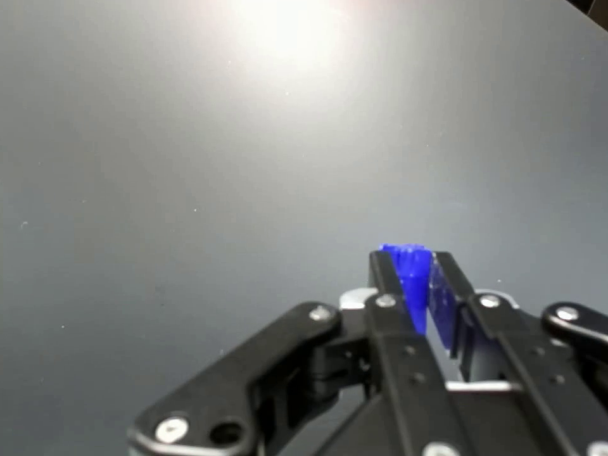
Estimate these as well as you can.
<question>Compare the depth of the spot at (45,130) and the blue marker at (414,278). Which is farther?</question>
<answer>the spot at (45,130)</answer>
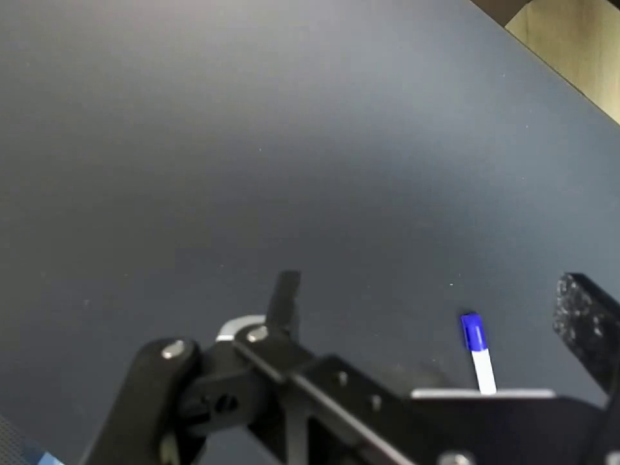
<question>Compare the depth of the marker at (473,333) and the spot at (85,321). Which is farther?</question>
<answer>the spot at (85,321)</answer>
